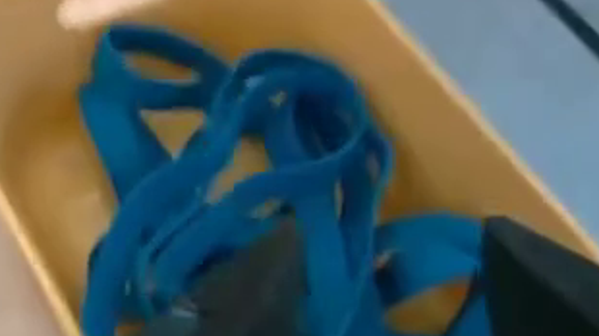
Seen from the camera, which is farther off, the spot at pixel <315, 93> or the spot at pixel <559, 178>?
The spot at pixel <559, 178>
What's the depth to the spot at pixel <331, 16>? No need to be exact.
~24 cm
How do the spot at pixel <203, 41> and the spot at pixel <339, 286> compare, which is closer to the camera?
The spot at pixel <339, 286>
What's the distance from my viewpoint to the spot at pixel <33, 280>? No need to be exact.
~24 cm
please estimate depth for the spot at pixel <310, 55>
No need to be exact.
~25 cm
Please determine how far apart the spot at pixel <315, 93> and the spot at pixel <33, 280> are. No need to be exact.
~12 cm
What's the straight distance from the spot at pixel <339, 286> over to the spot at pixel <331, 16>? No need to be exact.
~10 cm
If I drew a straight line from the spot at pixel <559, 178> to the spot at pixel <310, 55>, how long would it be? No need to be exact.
~126 cm
